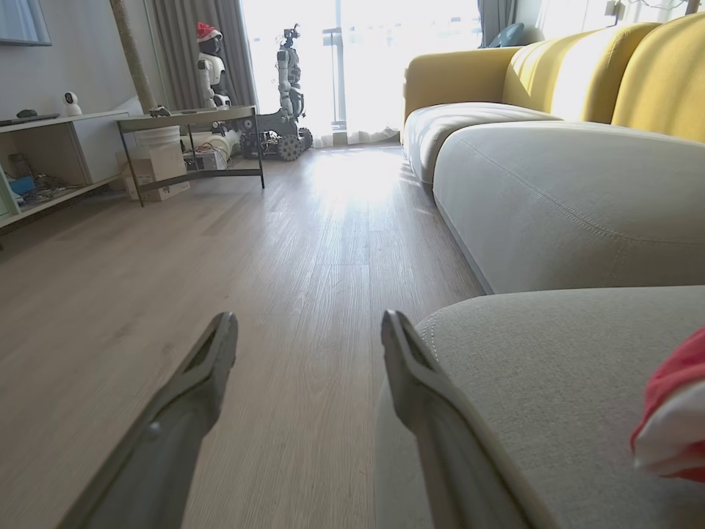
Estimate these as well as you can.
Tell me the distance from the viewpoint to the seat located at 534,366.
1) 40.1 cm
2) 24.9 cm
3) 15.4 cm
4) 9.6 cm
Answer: 2) 24.9 cm
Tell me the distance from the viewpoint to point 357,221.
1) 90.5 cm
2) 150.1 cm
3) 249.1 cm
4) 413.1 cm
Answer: 2) 150.1 cm
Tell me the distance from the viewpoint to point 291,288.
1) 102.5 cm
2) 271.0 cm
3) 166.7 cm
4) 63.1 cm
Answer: 1) 102.5 cm
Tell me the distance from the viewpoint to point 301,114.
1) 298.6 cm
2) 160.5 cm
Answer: 1) 298.6 cm
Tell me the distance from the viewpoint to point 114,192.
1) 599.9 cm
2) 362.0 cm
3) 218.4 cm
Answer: 3) 218.4 cm
